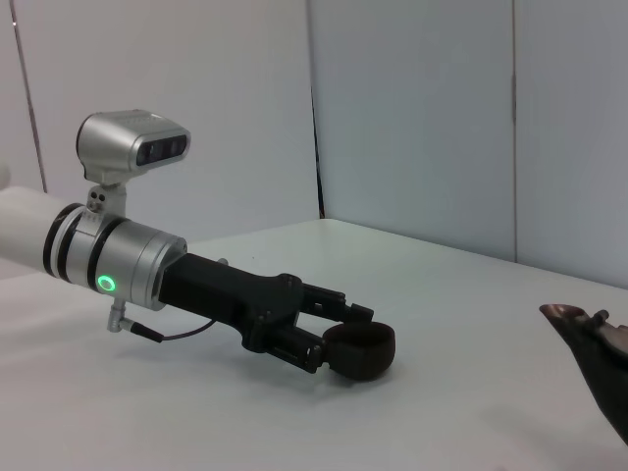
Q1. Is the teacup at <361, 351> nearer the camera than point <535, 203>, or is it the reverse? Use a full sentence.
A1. Comparing how far the teacup at <361, 351> and point <535, 203> are from the camera, the nearer is the teacup at <361, 351>.

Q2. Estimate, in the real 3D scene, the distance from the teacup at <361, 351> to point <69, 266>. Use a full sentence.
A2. The vector from the teacup at <361, 351> to point <69, 266> has a length of 21.0 cm.

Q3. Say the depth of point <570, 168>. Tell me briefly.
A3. Point <570, 168> appears at a camera distance of 57.9 cm.

